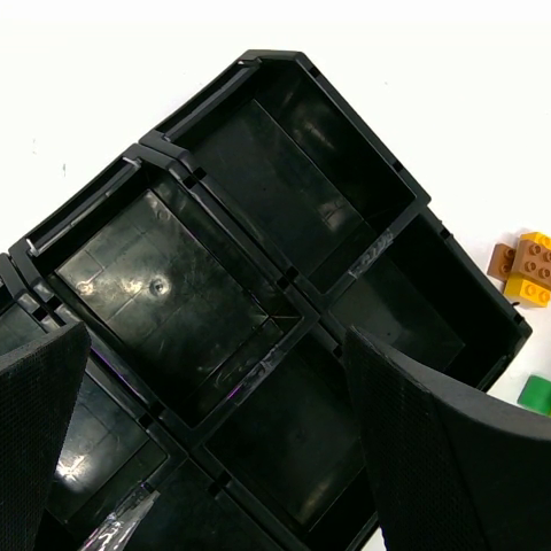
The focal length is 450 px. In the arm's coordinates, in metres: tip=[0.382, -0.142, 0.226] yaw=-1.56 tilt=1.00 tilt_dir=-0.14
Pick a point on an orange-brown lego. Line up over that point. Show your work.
Orange-brown lego: at (543, 266)
Where the gripper would land: (166, 327)
Offset right in the picture ~ 0.331 m
Offset up in the picture ~ 0.057 m
Picture right, in the arm's axes = (cos(yaw), sin(yaw)) = (cos(-1.56), sin(-1.56)) = (0.011, -1.000)
Picture up, in the arm's axes = (-sin(yaw), cos(yaw)) = (1.000, 0.011)
Move = offset right * picture right + offset up * picture up = 0.331 * (0.011, -1.000) + 0.057 * (1.000, 0.011) = (0.061, -0.330) m
New position = tip + move = (0.382, -0.142) + (0.061, -0.330) = (0.443, -0.472) m
Length of the move = sqrt(0.061**2 + (-0.330)**2) = 0.336 m
Lined up before the move (within 0.02 m)? 0.336 >= 0.02, so no
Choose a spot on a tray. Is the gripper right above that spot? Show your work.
Tray: at (299, 301)
Where the gripper would land: (166, 327)
Offset right in the picture ~ 0.080 m
Offset up in the picture ~ 0.019 m
Picture right, in the arm's axes = (cos(yaw), sin(yaw)) = (cos(-1.56), sin(-1.56)) = (0.011, -1.000)
Picture up, in the arm's axes = (-sin(yaw), cos(yaw)) = (1.000, 0.011)
Move = offset right * picture right + offset up * picture up = 0.080 * (0.011, -1.000) + 0.019 * (1.000, 0.011) = (0.020, -0.080) m
New position = tip + move = (0.382, -0.142) + (0.020, -0.080) = (0.402, -0.222) m
Length of the move = sqrt(0.020**2 + (-0.080)**2) = 0.082 m
Lined up (within 0.02 m)? 0.082 >= 0.02, so no
